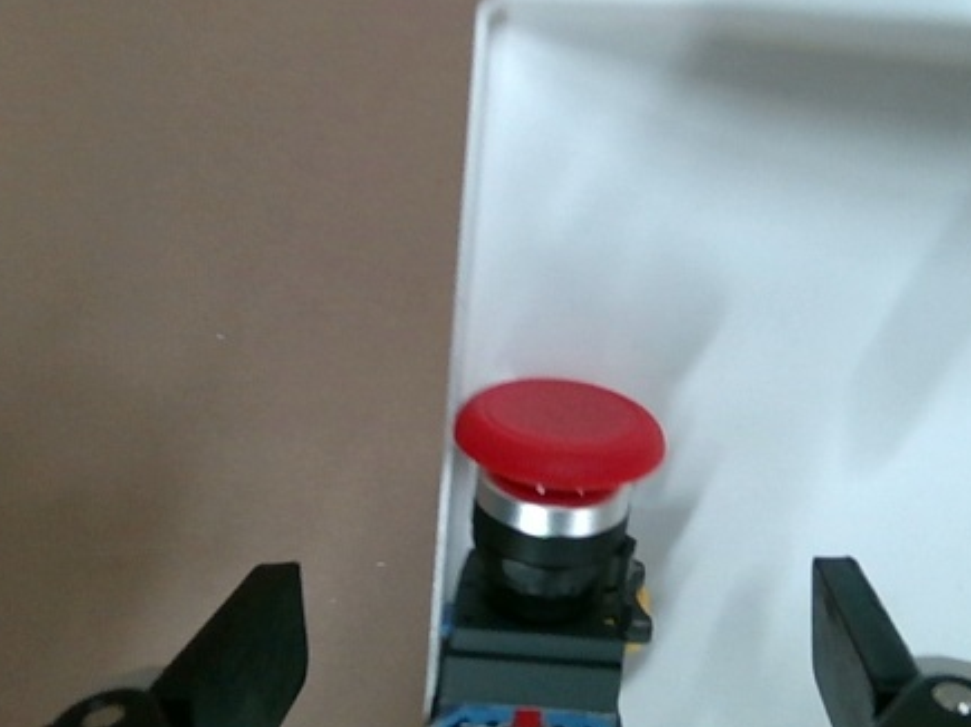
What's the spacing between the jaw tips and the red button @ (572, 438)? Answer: ~3.1 centimeters.
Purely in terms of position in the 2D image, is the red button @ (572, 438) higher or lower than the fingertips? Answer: Higher.
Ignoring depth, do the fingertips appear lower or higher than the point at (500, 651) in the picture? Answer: Higher.
